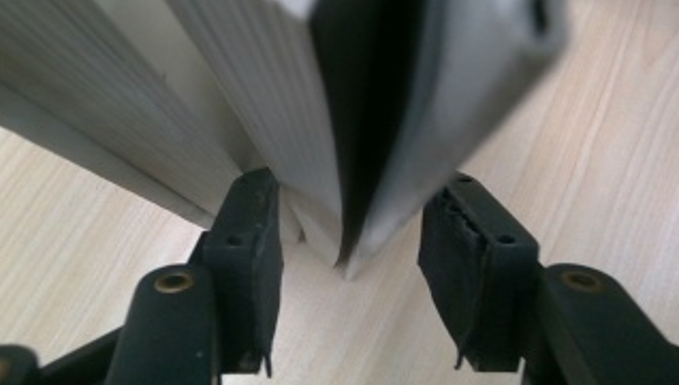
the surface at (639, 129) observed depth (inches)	10
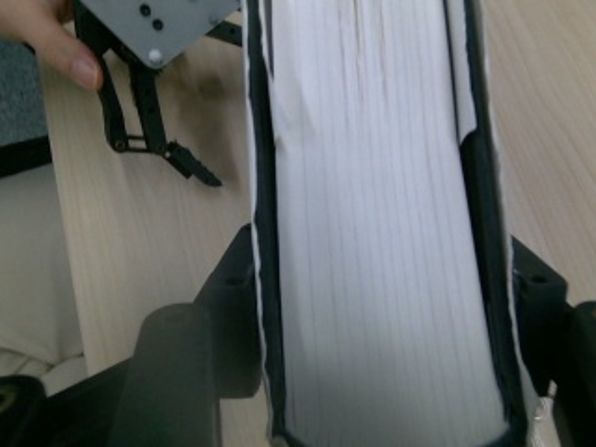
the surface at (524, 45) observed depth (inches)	12
